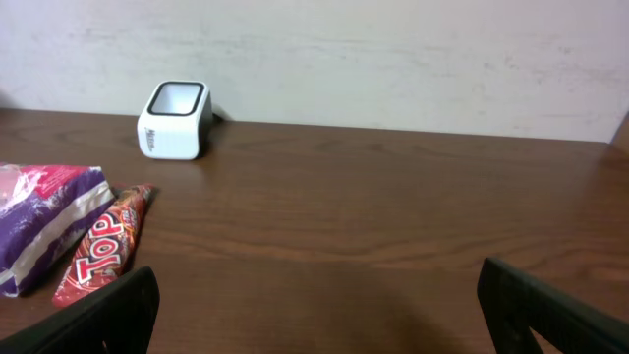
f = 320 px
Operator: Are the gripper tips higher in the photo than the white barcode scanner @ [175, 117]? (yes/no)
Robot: No.
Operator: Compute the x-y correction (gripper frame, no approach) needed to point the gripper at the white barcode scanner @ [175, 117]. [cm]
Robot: Left by 19.9cm; down by 4.2cm.
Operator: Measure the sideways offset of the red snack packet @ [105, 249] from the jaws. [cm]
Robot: Left by 19.3cm.
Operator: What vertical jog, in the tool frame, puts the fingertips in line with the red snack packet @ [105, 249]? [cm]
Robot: Down by 11.3cm.
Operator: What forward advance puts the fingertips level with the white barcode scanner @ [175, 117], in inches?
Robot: Approximately 14.9in.
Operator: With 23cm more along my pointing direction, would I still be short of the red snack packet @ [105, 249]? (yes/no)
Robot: No.
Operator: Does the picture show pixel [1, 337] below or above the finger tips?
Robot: Below.
